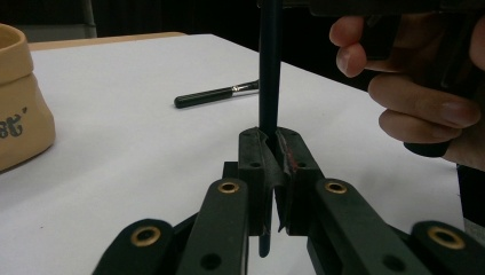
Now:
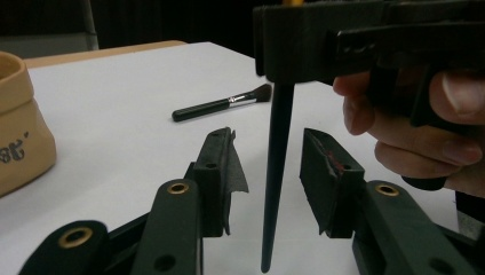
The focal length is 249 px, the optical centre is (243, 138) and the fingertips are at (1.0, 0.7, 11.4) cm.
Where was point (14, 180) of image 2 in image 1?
[11, 157]
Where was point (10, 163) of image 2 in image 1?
[8, 138]
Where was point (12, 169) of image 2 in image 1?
[9, 145]
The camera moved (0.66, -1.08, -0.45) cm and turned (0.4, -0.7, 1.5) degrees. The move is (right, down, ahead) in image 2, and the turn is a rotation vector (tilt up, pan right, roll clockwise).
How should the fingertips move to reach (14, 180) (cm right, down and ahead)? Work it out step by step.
In image 1: (11, 157)
Lens distortion: small
With the camera's turn undone = (11, 157) rotated by (-0.4, 0.7, -1.5) degrees = (17, 164)
Disparity in y = 164 - 180 = -16 px
Pixels from centre = 164 - 138 = 26 px
Depth = (focal length * move down - pixels from centre * move ahead) / disparity = (249 * (-1.08) - 26 * (-0.45)) / (-16) = (-268.92 - (-11.7)) / (-16) = -257.22 / (-16) = 16.1 cm
Right of the camera = (x - centre x) * depth / focal length = (14 - 243) * 16.1 / 249 = -14.8 cm
Down from the camera = (y - centre y) * depth / focal length = (180 - 138) * 16.1 / 249 = 2.7 cm
Offset = (right, down, depth) - fingertips = (-14.8, 2.7, 16.1) - (1.0, 0.7, 11.4) = (-15.8, 2.0, 4.7) cm
Between the fingers? no
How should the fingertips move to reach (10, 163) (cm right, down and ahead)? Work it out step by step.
In image 1: (8, 138)
Lens distortion: small
With the camera's turn undone = (8, 138) rotated by (-0.4, 0.7, -1.5) degrees = (14, 146)
Disparity in y = 146 - 163 = -17 px
Pixels from centre = 146 - 138 = 8 px
Depth = (focal length * move down - pixels from centre * move ahead) / disparity = (249 * (-1.08) - 8 * (-0.45)) / (-17) = (-268.92 - (-3.6)) / (-17) = -265.32 / (-17) = 15.6 cm
Right of the camera = (x - centre x) * depth / focal length = (10 - 243) * 15.6 / 249 = -14.6 cm
Down from the camera = (y - centre y) * depth / focal length = (163 - 138) * 15.6 / 249 = 1.6 cm
Offset = (right, down, depth) - fingertips = (-14.6, 1.6, 15.6) - (1.0, 0.7, 11.4) = (-15.6, 0.9, 4.2) cm
Between the fingers? no
